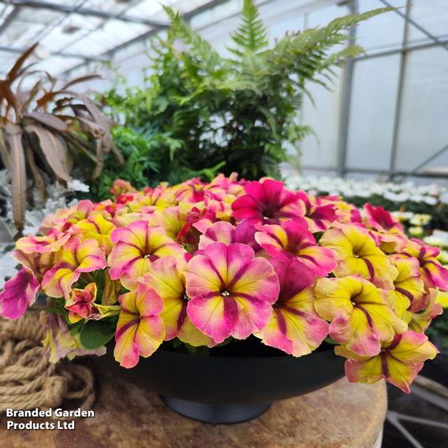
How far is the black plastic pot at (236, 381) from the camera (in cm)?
48.2
